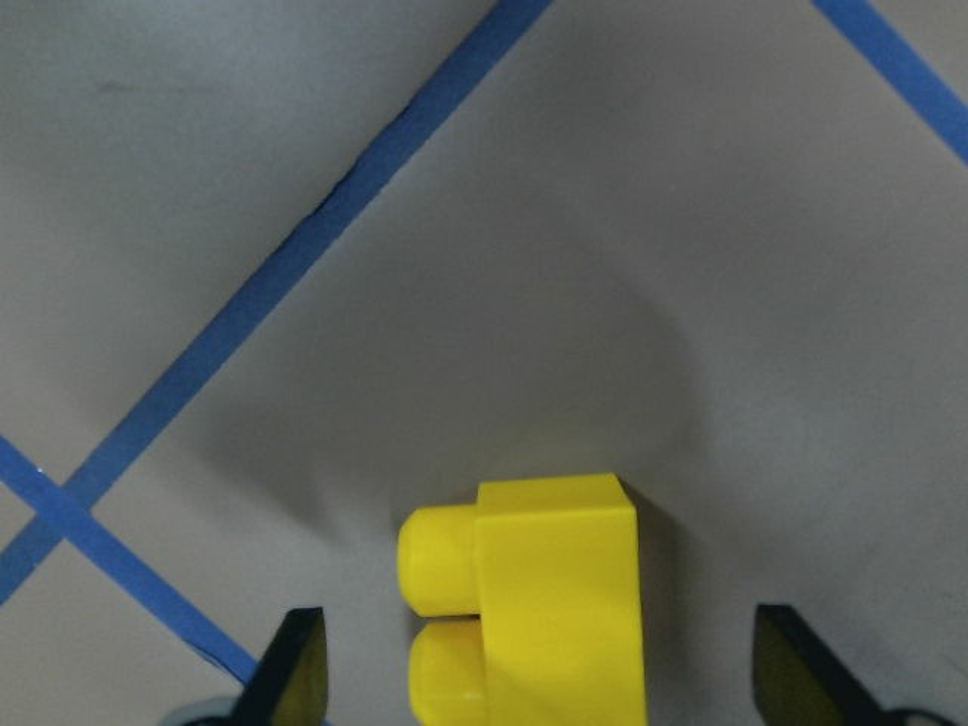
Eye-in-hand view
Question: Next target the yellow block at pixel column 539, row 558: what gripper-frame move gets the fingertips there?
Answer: Left 0.1 cm, up 1.7 cm, back 0.8 cm

